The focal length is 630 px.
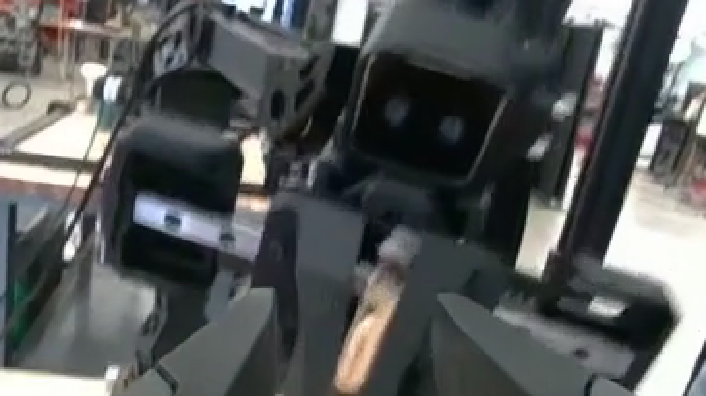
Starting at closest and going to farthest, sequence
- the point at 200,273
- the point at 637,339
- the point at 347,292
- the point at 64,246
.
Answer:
the point at 347,292 → the point at 637,339 → the point at 200,273 → the point at 64,246

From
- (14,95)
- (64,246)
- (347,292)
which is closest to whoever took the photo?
(347,292)

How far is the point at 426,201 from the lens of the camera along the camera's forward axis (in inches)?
8.34

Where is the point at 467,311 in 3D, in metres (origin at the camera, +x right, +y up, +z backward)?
(0.017, -0.017, -0.096)

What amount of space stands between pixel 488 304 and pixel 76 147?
180.9cm

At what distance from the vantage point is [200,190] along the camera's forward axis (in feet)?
0.699

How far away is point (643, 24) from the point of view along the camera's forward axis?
533mm

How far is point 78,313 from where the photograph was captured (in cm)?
232.0

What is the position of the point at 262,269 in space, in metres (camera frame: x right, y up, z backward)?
(-0.029, -0.023, -0.196)

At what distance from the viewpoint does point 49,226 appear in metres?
2.066

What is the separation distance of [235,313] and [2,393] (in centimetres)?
71.0

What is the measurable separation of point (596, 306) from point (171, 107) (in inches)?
15.84

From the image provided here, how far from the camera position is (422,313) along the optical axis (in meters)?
0.174

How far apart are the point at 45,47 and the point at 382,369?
5616 millimetres

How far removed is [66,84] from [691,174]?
523.0cm

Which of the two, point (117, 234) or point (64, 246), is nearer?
point (117, 234)

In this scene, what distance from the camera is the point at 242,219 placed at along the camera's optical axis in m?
0.218

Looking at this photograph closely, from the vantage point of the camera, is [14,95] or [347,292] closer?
[347,292]

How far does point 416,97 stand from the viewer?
0.197 meters

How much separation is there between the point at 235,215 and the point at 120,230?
0.040m

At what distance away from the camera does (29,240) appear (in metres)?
1.759

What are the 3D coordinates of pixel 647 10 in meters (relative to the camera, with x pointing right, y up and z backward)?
(0.236, 0.151, -0.530)

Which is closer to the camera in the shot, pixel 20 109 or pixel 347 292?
pixel 347 292
